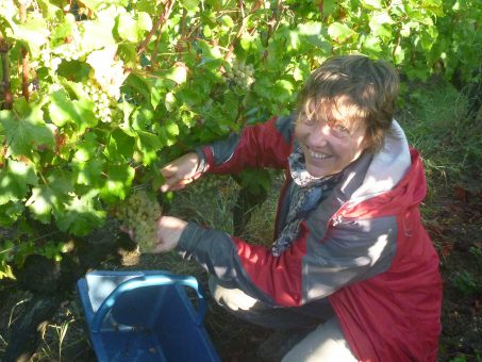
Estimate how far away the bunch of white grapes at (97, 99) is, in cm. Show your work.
Endpoints: (89, 81), (107, 122)
True span ~ 11.9 cm
Apparent span = sqrt((107 - 89)**2 + (122 - 81)**2) = 45 px
Focal length ~ 610 px
Depth = focal length * true span / apparent span = 610 * 11.9 / 45 = 161.3 cm
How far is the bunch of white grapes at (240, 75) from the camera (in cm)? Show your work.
Endpoints: (226, 71), (254, 80)
True span ~ 10.4 cm
Apparent span = sqrt((254 - 226)**2 + (80 - 71)**2) = 29 px
Depth = focal length * true span / apparent span = 610 * 10.4 / 29 = 218.8 cm
